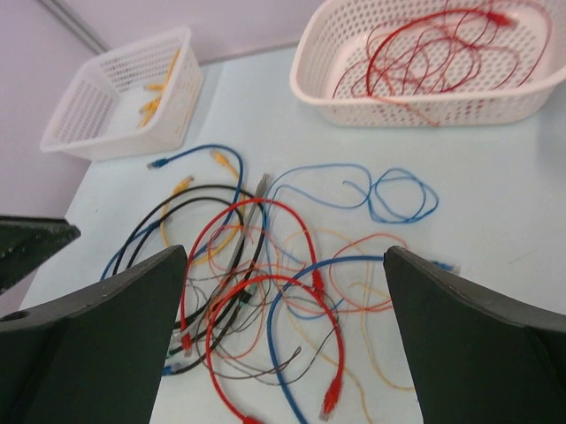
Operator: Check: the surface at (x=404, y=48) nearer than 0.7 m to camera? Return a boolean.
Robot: True
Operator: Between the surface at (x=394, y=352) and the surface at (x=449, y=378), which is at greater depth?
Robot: Probably the surface at (x=394, y=352).
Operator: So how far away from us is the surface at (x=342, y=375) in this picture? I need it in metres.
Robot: Roughly 0.392 m.
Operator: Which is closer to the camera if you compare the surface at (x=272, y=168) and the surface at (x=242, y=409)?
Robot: Pretty sure it's the surface at (x=242, y=409).
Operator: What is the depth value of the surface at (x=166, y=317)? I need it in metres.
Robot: 0.127 m.
